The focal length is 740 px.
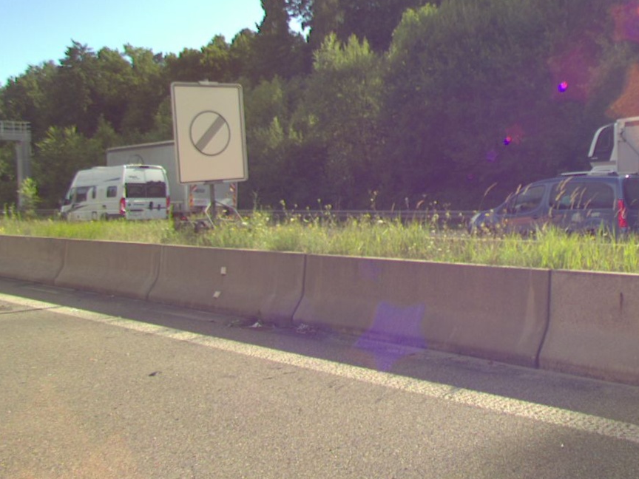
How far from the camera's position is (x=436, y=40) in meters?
33.1

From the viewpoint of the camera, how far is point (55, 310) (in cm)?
1122

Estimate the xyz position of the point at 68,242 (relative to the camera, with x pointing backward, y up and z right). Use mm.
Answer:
(-14378, -34, -4480)

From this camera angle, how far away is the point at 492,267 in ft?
22.6

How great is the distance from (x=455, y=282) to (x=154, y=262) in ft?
19.7

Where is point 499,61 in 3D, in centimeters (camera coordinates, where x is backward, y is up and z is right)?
(-3096, 750, 781)

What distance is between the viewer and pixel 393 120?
36344mm

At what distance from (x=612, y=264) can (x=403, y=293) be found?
7.20ft

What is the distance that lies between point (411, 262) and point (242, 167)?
579cm

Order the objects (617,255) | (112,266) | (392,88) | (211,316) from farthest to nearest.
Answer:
(392,88) → (112,266) → (211,316) → (617,255)

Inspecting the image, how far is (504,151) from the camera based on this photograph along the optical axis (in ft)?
108

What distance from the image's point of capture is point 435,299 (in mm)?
7483

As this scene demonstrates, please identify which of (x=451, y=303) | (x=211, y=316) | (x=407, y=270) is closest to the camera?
(x=451, y=303)

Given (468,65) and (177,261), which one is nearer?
(177,261)

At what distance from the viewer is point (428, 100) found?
33.8m

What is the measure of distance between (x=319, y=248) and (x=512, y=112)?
23666 mm

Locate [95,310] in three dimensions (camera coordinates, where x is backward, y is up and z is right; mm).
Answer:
(-10854, -935, -3005)

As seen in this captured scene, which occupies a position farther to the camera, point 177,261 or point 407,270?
point 177,261

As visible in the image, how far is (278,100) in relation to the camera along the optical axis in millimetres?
52551

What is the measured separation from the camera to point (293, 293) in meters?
9.26

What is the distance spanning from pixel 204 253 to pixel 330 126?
30226mm

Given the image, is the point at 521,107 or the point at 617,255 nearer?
the point at 617,255

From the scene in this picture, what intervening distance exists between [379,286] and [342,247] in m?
1.12
